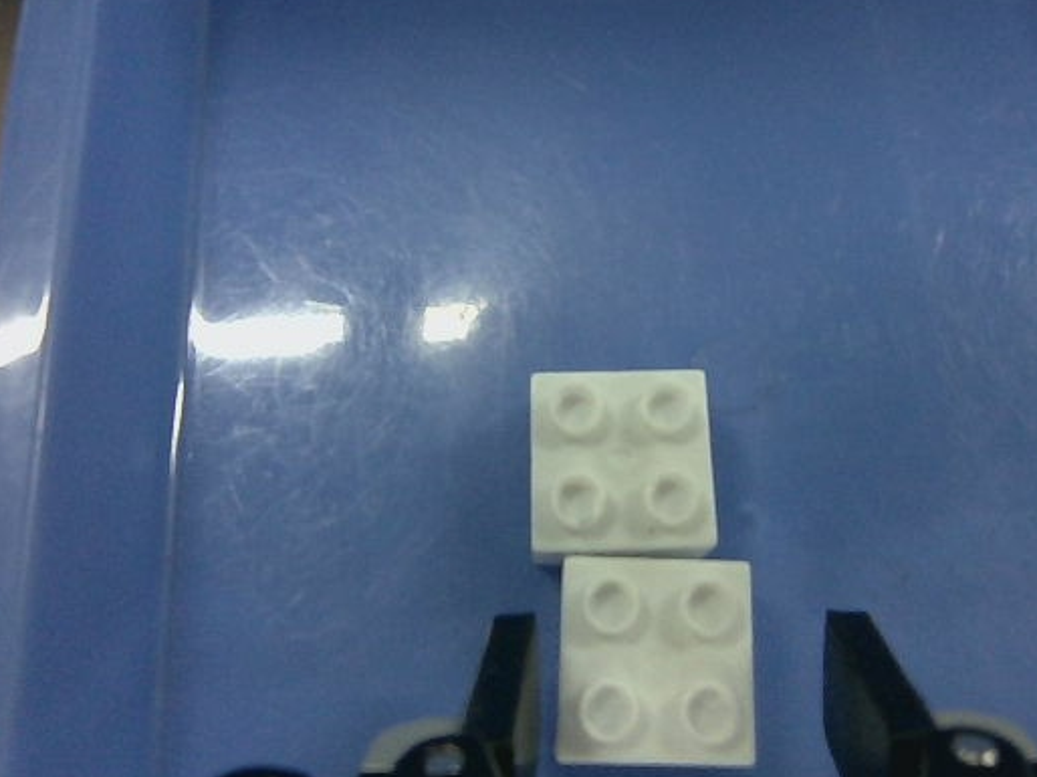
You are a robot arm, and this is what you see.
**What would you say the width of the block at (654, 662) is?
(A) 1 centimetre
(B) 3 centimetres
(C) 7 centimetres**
B

